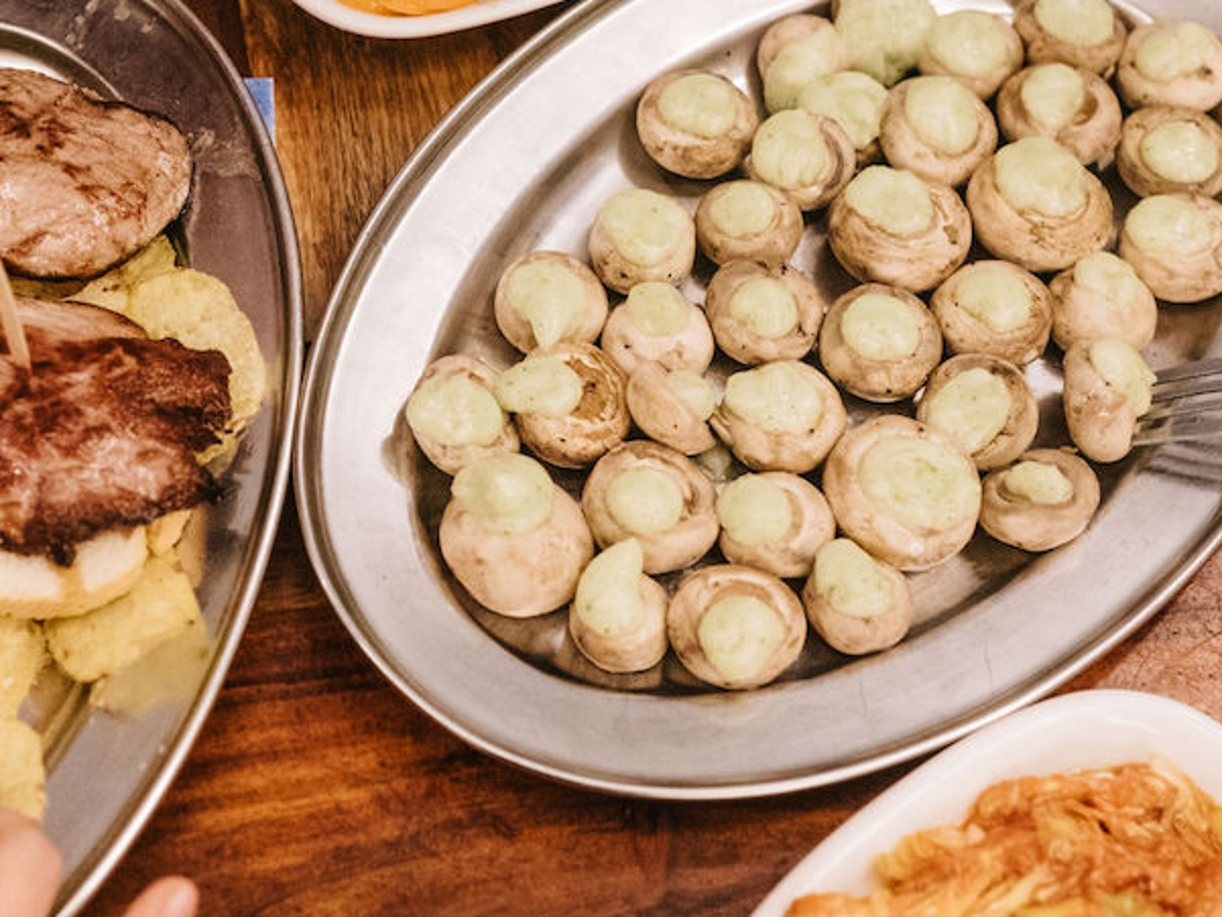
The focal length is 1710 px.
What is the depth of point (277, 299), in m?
0.469
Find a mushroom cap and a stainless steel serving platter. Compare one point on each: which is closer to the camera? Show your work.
Mushroom cap: pixel (513, 537), depth ≈ 44.1 cm
Stainless steel serving platter: pixel (590, 155), depth ≈ 52.0 cm
Comparison: 44.1 < 52.0
Closer to the camera: mushroom cap
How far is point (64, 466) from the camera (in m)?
0.423
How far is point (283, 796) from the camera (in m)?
0.440
